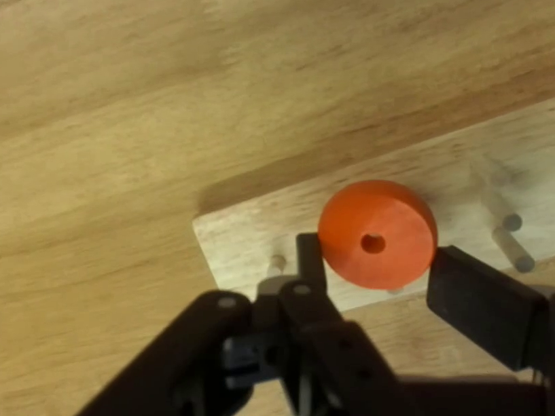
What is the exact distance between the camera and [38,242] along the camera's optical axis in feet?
0.730

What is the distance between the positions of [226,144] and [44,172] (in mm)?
81

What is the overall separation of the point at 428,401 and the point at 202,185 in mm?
135

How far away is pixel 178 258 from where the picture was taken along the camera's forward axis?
0.213 metres

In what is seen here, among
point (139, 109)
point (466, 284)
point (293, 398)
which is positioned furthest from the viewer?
point (139, 109)

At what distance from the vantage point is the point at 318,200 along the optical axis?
0.184m

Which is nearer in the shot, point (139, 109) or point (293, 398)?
point (293, 398)

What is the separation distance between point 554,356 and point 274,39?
0.138 meters

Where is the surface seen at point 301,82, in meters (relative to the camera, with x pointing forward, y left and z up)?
(0.185, -0.009, 0.047)

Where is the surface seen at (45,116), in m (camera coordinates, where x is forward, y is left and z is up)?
(0.206, 0.095, 0.037)

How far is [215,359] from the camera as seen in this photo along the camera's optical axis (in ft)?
0.343

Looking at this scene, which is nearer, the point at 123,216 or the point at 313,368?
the point at 313,368

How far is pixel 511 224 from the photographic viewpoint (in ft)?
0.562

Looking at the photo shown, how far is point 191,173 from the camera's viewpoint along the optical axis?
0.663 ft

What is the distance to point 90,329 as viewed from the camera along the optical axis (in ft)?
0.757

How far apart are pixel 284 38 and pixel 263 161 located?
0.153ft

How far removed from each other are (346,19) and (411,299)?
0.111 m

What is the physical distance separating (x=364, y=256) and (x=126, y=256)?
112 mm

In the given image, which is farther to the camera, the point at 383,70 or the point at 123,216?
the point at 123,216

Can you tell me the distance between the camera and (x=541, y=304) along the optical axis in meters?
0.118

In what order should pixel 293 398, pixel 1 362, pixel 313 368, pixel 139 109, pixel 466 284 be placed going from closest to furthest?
pixel 313 368 → pixel 293 398 → pixel 466 284 → pixel 139 109 → pixel 1 362

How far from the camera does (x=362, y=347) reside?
95mm

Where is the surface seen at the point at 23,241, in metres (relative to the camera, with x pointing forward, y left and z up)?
(0.224, 0.113, -0.015)
